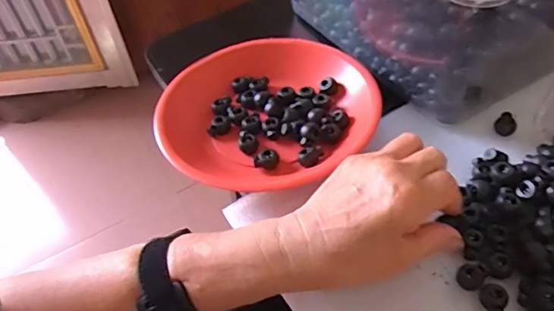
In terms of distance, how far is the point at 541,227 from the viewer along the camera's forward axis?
0.355 metres

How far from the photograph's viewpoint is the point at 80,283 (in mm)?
344

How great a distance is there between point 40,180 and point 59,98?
29.4cm

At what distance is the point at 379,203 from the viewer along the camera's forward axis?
0.313 metres

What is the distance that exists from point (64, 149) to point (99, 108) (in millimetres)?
183

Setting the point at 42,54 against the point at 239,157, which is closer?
the point at 239,157

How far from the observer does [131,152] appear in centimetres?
159.6

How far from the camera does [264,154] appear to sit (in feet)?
1.413

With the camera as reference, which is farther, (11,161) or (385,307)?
(11,161)

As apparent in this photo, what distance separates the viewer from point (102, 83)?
1469 millimetres

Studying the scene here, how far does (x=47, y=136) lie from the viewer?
1.555 meters

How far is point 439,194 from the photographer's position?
324 millimetres

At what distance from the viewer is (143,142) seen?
5.192 ft

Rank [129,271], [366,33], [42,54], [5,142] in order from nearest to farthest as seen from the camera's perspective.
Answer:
[129,271] < [366,33] < [42,54] < [5,142]

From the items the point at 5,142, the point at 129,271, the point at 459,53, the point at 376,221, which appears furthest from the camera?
the point at 5,142

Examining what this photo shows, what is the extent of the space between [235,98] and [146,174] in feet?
3.977

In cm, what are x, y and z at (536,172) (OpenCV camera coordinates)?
(19.8, 1.3, 38.8)

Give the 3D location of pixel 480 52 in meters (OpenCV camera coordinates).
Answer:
(0.167, -0.085, 0.420)

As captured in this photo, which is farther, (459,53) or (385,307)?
(459,53)

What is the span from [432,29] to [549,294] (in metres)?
0.226

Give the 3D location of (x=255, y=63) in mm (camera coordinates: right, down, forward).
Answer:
(-21, -91, 504)

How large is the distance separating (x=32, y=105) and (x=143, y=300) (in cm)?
133.1

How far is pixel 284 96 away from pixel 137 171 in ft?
4.071
